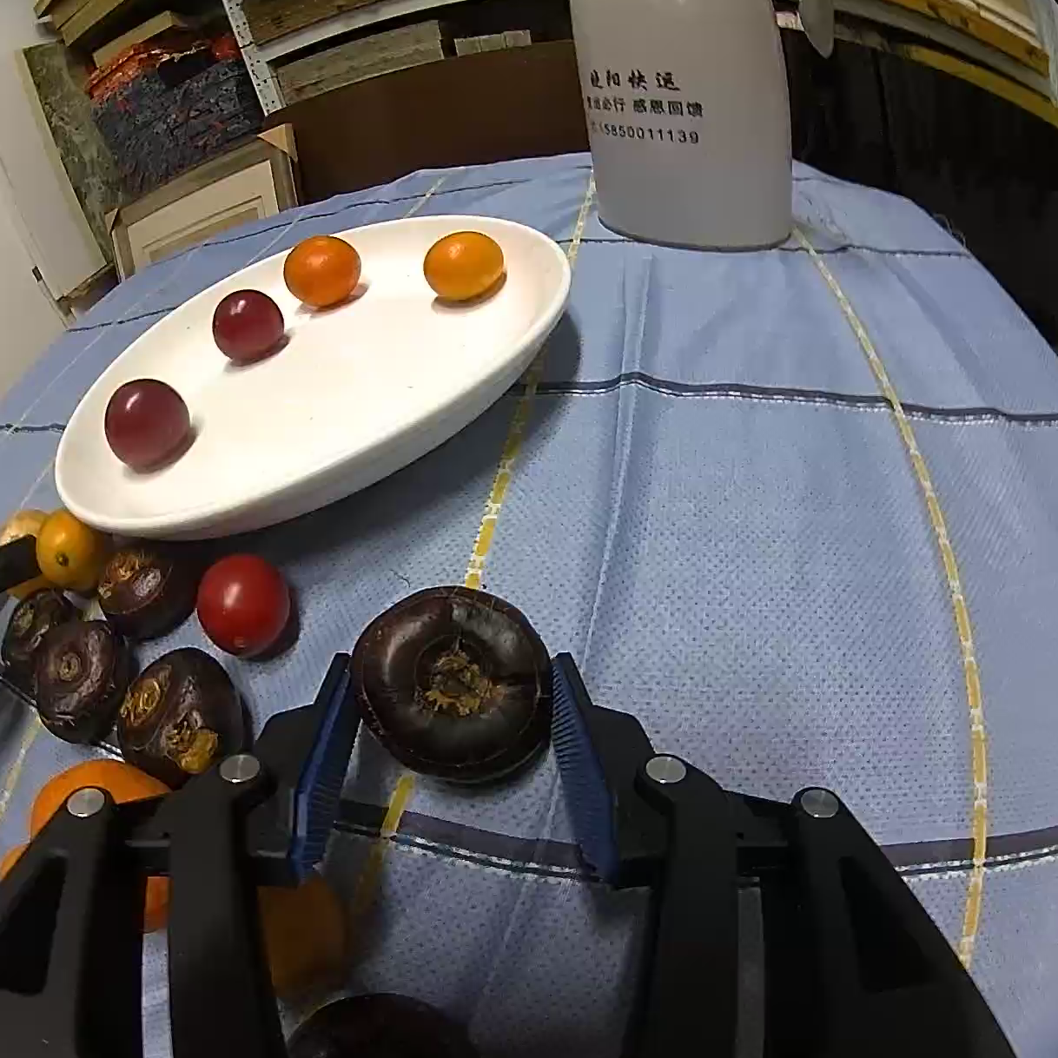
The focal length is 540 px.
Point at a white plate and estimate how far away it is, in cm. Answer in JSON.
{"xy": [372, 381], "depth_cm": 22.2}
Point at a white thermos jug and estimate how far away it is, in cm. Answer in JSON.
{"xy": [714, 150], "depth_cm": 21.3}
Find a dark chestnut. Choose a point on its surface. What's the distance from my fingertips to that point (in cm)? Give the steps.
Where the fingertips would meet: at (460, 680), depth ~ 12.9 cm
Dark chestnut: at (449, 671), depth ~ 10.9 cm
Forward = object depth - fingertip depth = 10.9 - 12.9 = -2.0 cm
Right of the fingertips ~ -0.2 cm
Down from the fingertips ~ -0.8 cm
Total distance = sqrt(forward**2 + right**2 + down**2) = sqrt((-2.0)**2 + (-0.2)**2 + (-0.8)**2) = 2.2 cm
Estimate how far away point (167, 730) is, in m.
0.118
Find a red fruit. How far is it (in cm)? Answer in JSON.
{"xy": [241, 601], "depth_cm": 14.0}
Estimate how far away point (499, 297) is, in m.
0.236
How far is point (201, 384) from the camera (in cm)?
26.4
